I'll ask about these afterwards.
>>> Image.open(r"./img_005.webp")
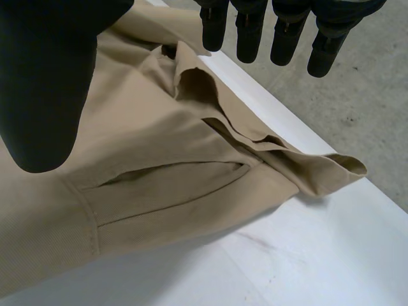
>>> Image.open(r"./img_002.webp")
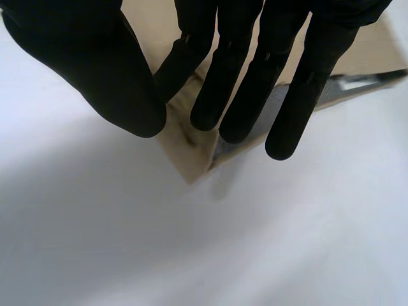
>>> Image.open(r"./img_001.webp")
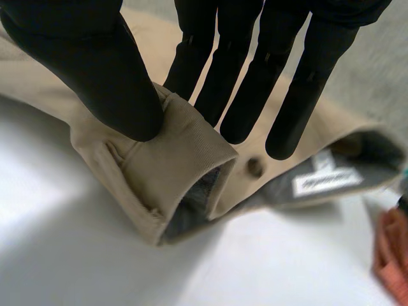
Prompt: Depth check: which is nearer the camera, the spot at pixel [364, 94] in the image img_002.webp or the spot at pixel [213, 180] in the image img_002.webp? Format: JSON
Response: {"value": "spot at pixel [213, 180] in the image img_002.webp"}

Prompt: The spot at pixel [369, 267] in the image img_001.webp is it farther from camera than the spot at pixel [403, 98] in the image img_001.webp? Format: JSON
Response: {"value": false}

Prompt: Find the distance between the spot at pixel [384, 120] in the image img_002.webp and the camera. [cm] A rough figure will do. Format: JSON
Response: {"value_cm": 30}

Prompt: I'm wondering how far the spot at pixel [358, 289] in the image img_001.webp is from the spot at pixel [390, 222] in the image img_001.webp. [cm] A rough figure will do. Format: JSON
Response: {"value_cm": 16}

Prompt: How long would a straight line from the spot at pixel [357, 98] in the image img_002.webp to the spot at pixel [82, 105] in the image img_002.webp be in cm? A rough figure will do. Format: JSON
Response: {"value_cm": 30}

